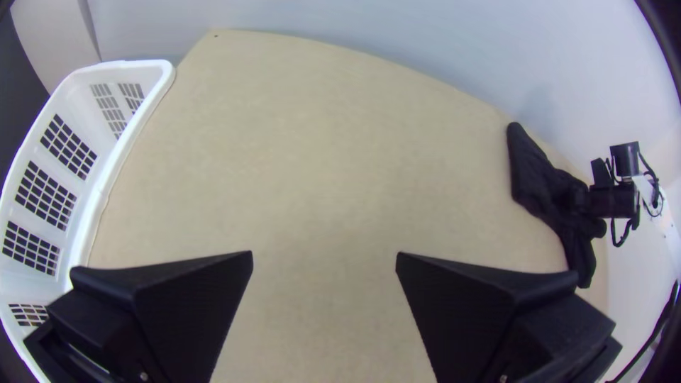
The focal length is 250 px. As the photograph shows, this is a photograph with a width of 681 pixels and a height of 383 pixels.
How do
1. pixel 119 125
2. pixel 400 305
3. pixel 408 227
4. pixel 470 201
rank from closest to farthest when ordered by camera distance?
pixel 400 305 < pixel 408 227 < pixel 470 201 < pixel 119 125

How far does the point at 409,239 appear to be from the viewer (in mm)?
249

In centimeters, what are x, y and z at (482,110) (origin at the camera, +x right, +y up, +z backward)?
(30.4, 16.5, -37.7)

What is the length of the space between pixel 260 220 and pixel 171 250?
0.321 feet

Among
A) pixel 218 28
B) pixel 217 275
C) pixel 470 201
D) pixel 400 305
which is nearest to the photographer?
pixel 217 275

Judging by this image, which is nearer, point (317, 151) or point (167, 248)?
point (167, 248)

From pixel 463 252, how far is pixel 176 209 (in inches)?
12.82

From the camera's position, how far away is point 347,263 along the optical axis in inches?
9.02

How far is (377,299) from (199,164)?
0.232 m

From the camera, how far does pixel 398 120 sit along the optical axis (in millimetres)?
315

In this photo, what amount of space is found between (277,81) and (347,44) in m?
0.165

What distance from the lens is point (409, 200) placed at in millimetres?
268

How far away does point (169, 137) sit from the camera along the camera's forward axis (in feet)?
0.819

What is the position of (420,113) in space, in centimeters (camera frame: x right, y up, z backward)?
(14.4, 12.3, -33.0)

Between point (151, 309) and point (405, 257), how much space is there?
0.095 metres

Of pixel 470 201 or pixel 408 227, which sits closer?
pixel 408 227

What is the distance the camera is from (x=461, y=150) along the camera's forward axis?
318mm

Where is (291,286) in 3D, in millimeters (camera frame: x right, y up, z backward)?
(-29, -82, -212)

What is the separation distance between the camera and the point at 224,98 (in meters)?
0.284

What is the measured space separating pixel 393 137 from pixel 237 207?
8.17 inches

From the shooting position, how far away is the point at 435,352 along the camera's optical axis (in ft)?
0.224

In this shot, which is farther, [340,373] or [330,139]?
[330,139]

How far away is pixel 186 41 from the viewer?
14.38 inches
